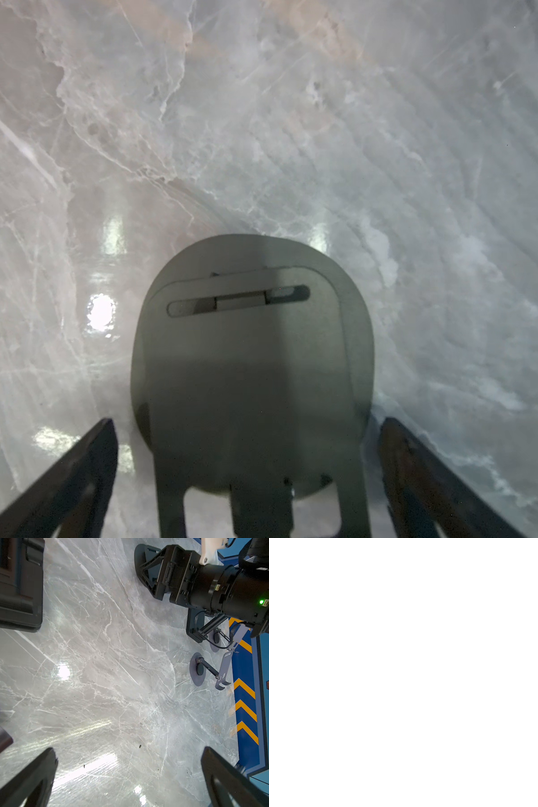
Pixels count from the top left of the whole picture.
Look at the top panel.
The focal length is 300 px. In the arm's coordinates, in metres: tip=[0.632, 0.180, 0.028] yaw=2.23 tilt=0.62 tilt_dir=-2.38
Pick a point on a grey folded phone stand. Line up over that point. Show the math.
Grey folded phone stand: pixel (247, 348)
Going straight down, the gripper lands at: (250, 434)
Offset right in the image ≈ 0.000 m
Offset up in the image ≈ 0.026 m
Image right, in the arm's axes = (cos(yaw), sin(yaw)) = (cos(2.23), sin(2.23)) = (-0.612, 0.790)
Image up, in the arm's axes = (-sin(yaw), cos(yaw)) = (-0.790, -0.612)
Move = offset right × image right + offset up × image up = 0.000 × (-0.612, 0.790) + 0.026 × (-0.790, -0.612) = (-0.021, -0.016) m
New position = tip + move = (0.632, 0.180) + (-0.021, -0.016) = (0.611, 0.164) m
Length of the move = √((-0.021)² + (-0.016)²) = 0.026 m
Already lined up (within 0.02 m)? 0.026 ≥ 0.02, so no
